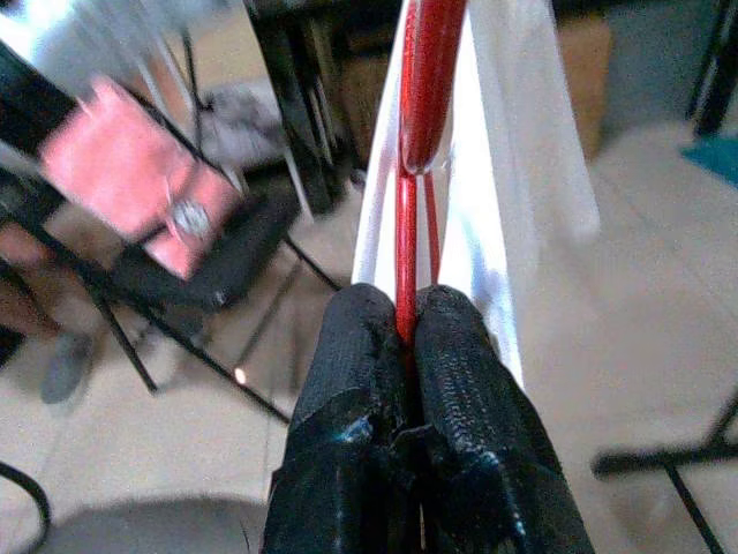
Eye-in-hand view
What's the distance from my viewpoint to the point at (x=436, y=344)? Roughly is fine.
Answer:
around 3 inches
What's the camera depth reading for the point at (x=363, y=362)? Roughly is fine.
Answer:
around 3 inches
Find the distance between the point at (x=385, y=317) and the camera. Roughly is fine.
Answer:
around 3 inches
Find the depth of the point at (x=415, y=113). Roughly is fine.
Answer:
around 3 inches
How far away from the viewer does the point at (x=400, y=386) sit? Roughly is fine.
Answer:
around 3 inches
